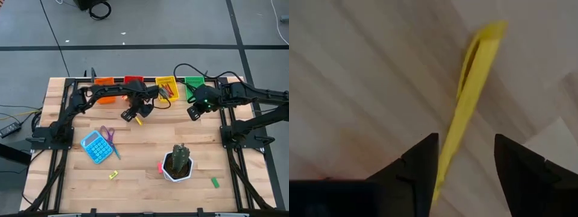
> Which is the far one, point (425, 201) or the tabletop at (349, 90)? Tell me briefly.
The tabletop at (349, 90) is farther.
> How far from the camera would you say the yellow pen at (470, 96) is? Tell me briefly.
It's roughly 5.0 in from the lens.
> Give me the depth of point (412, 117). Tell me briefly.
The camera is 5.4 in from point (412, 117).
